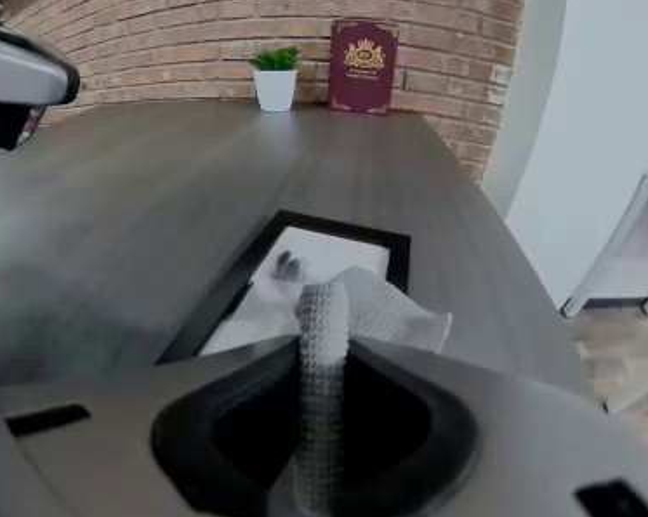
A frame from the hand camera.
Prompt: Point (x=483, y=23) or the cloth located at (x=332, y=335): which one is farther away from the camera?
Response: Point (x=483, y=23) is the more distant one.

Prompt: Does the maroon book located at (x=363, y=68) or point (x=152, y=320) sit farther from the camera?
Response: It's the maroon book located at (x=363, y=68).

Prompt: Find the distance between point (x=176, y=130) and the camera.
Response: Depth: 43.6 cm.

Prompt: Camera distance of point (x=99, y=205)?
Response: Roughly 23.3 cm.

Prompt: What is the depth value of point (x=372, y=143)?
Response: I'd estimate 40.4 cm.

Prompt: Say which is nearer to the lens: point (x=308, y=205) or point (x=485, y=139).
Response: Pretty sure it's point (x=308, y=205).

